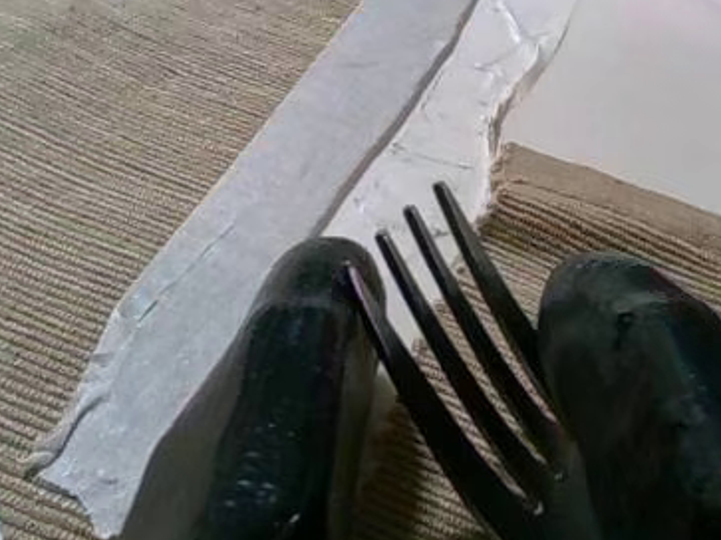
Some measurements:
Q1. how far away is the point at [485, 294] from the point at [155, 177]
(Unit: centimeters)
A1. 5.6 cm or so.

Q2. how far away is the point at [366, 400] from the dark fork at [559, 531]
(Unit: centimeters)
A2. 3.0 cm or so.

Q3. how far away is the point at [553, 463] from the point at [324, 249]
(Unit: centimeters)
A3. 4.2 cm or so.

